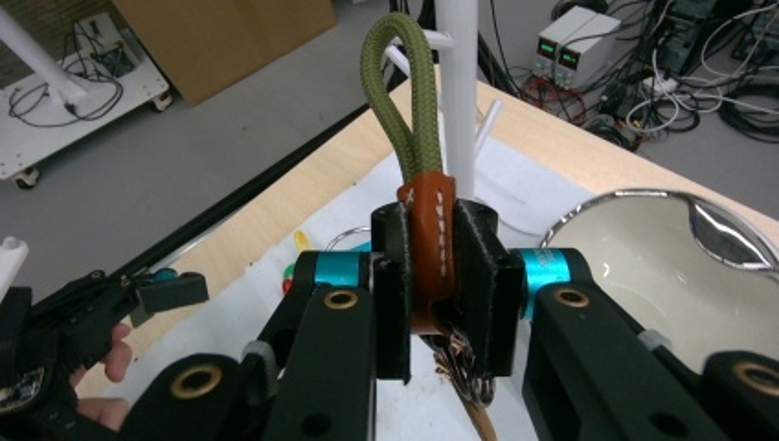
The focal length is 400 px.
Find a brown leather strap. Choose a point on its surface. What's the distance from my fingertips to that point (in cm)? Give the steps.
Where the fingertips would meet: at (420, 243), depth ≈ 11.2 cm
Brown leather strap: at (425, 193), depth ≈ 9.7 cm
Forward = object depth - fingertip depth = 9.7 - 11.2 = -1.5 cm
Right of the fingertips ≈ 0.0 cm
Down from the fingertips ≈ -1.3 cm
Total distance = √(forward² + right² + down²) = √((-1.5)² + 0.0² + (-1.3)²) = 2.0 cm
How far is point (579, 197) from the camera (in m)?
0.35
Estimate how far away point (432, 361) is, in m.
0.30
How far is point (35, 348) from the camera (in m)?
0.21
